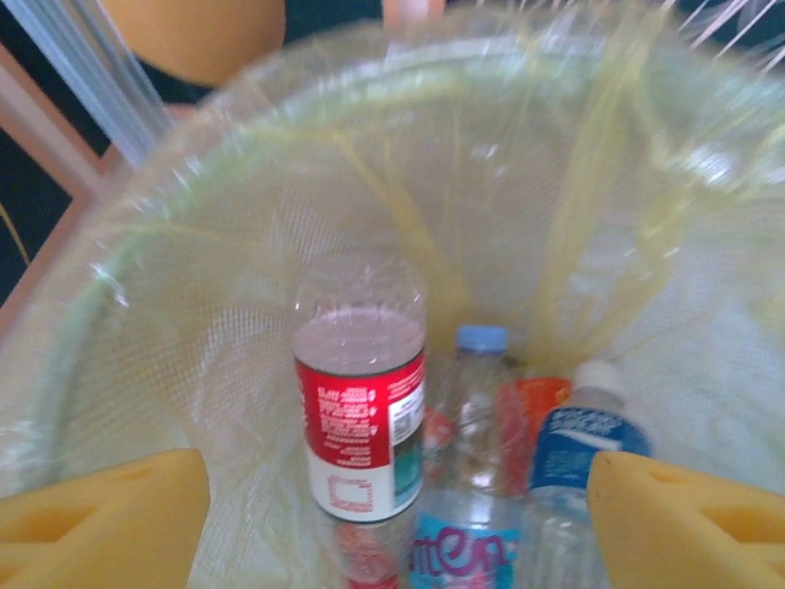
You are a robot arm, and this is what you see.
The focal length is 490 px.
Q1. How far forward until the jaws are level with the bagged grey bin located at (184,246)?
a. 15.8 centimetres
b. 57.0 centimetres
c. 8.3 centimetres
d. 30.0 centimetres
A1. c. 8.3 centimetres

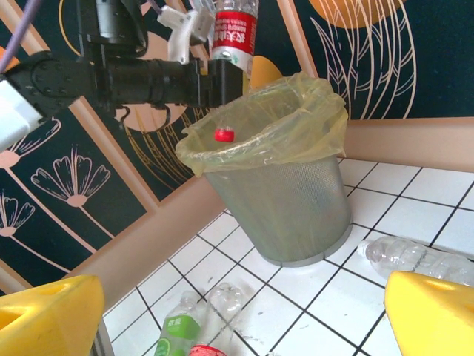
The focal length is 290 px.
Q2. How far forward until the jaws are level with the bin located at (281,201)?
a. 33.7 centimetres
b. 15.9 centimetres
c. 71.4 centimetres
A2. a. 33.7 centimetres

